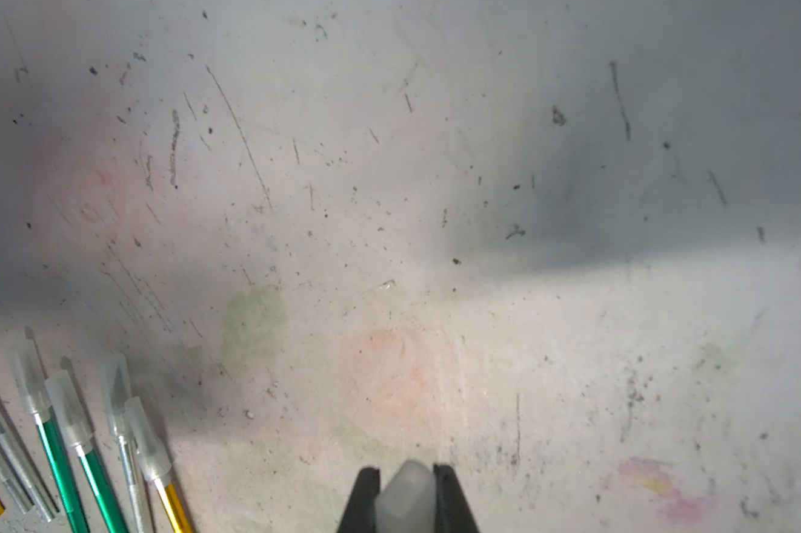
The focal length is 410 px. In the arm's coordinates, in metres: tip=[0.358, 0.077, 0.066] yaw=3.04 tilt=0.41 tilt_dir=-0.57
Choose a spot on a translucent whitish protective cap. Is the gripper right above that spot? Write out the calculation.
Translucent whitish protective cap: at (404, 516)
Spot straight below the gripper: (455, 361)
Offset right in the image ≈ 0.007 m (as if seen from straight overhead; perspective puts the point's pixel left of the landing spot)
Offset up in the image ≈ 0.009 m (as if seen from straight overhead; perspective puts the point's pixel below the landing spot)
Image right, in the arm's axes = (cos(yaw), sin(yaw)) = (cos(3.04), sin(3.04)) = (-0.995, 0.101)
Image up, in the arm's axes = (-sin(yaw), cos(yaw)) = (-0.101, -0.995)
Move = offset right × image right + offset up × image up = 0.007 × (-0.995, 0.101) + 0.009 × (-0.101, -0.995) = (-0.008, -0.008) m
Goal = tip + move = (0.358, 0.077) + (-0.008, -0.008) = (0.350, 0.069) m
Distance to move = √((-0.008)² + (-0.008)²) = 0.011 m
Lined up (within 0.02 m)? 0.011 < 0.02, so yes
